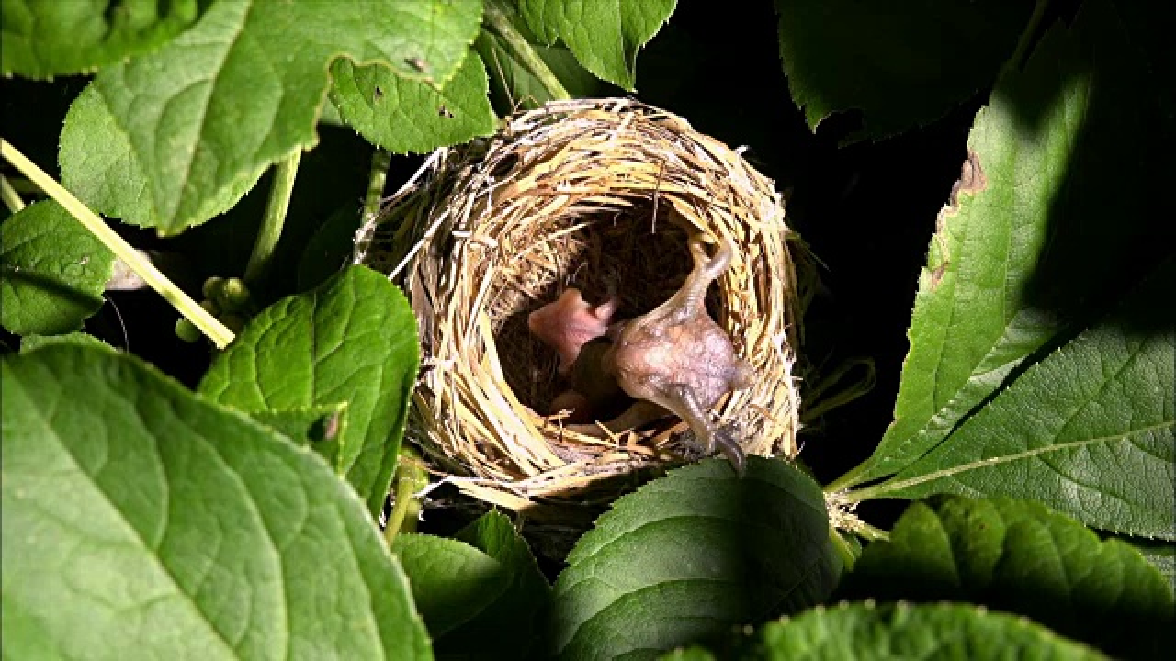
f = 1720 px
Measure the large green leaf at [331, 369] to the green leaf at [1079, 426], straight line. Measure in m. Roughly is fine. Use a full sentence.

Between the large green leaf at [331, 369] and the green leaf at [1079, 426], the distance is 0.14 m.

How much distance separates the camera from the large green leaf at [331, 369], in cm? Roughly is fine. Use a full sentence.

Looking through the camera, the large green leaf at [331, 369] is about 28 cm away.

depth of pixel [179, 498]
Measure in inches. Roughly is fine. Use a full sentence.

Measured from the camera, pixel [179, 498] is 9 in away.

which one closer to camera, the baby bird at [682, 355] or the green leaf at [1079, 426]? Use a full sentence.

Of the baby bird at [682, 355] and the green leaf at [1079, 426], nearest the camera position is the green leaf.

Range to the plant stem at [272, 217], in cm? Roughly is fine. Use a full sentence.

Relative to the camera, the plant stem at [272, 217] sits at a depth of 34 cm.

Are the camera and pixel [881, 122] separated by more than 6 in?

yes

